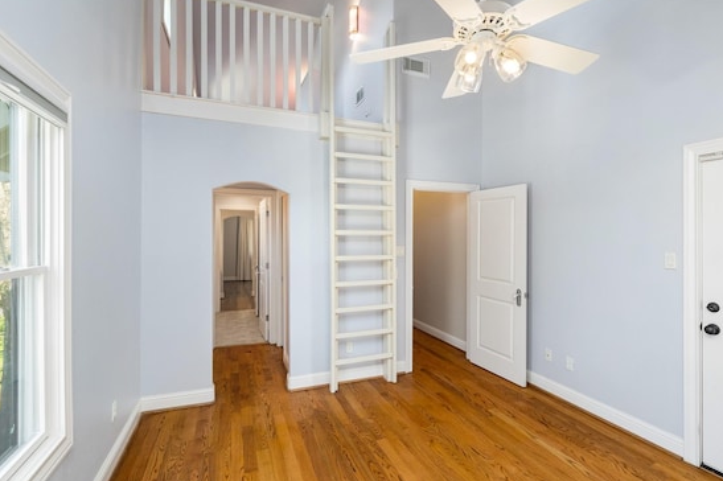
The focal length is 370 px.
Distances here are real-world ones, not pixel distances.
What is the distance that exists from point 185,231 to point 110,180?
993 mm

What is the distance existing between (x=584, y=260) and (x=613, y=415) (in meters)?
1.22

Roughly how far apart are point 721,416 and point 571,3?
2.63 m

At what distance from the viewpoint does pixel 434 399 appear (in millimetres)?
3339

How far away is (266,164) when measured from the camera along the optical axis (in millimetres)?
3483

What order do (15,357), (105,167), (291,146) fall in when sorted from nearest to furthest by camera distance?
(15,357), (105,167), (291,146)

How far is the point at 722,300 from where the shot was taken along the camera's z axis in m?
2.24

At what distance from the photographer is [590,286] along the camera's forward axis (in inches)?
120

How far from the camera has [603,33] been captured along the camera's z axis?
2837mm

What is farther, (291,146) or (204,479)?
(291,146)

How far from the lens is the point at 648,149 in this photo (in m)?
2.58

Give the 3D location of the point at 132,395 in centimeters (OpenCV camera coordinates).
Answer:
(-173, 118, 293)

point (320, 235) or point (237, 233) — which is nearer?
point (320, 235)

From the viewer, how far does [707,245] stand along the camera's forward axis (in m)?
2.29

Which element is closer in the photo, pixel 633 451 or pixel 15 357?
pixel 15 357

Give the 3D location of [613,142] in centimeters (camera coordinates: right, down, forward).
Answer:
(200, -78, 281)

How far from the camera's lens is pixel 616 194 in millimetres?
2810

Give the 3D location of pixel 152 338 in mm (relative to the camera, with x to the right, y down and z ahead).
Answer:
(-1752, 826, 3226)

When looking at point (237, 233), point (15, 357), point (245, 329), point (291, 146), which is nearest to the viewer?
point (15, 357)

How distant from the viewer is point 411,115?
12.8 ft

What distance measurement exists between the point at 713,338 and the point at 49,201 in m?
3.72

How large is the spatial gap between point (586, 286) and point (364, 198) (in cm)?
218

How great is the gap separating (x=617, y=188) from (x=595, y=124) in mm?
569
